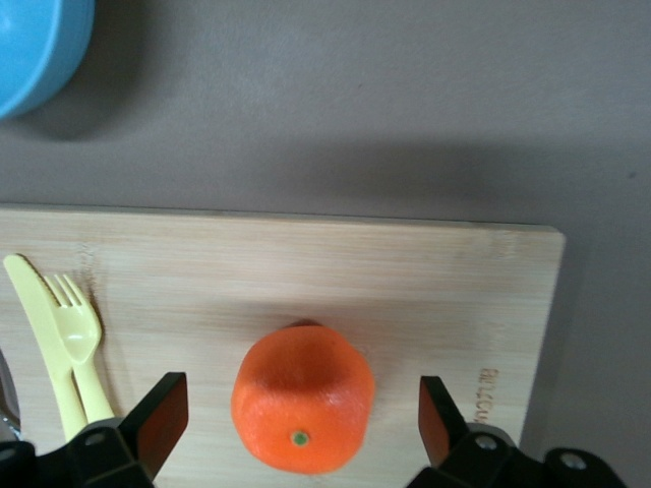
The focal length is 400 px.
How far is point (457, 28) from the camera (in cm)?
19.2
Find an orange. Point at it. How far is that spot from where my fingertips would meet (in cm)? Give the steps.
Where the fingertips would meet: pixel (303, 397), depth ≈ 16.4 cm
Orange: pixel (301, 398), depth ≈ 18.0 cm
Ahead = object depth - fingertip depth = 18.0 - 16.4 = 1.6 cm
Right of the fingertips ≈ -0.2 cm
Down from the fingertips ≈ 0.6 cm
Distance = sqrt(ahead^2 + right^2 + down^2) = sqrt(1.6^2 + (-0.2)^2 + 0.6^2) = 1.7 cm
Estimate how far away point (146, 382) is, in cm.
24.7
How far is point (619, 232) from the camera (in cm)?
21.8
